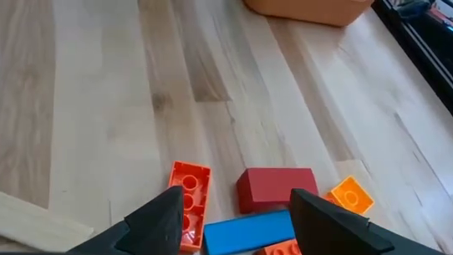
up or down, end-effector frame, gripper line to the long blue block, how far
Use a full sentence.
Seen from the wrist camera, the long blue block sits off the gripper axis vertically, at 0.076 metres down.
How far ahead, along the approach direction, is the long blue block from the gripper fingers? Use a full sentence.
The gripper's remaining advance to be level with the long blue block is 0.076 metres.
